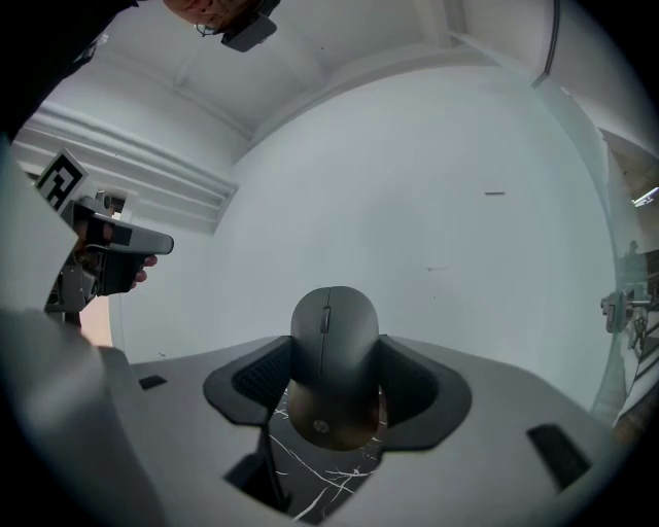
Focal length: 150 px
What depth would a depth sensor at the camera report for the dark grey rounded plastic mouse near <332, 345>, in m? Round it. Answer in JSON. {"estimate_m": 0.09}
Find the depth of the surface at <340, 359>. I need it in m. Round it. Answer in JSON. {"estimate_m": 0.09}
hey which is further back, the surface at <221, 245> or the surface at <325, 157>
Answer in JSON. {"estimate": "surface at <221, 245>"}
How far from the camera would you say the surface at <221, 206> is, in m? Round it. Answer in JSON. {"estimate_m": 1.49}
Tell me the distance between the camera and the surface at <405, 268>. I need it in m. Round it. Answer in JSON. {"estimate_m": 0.55}
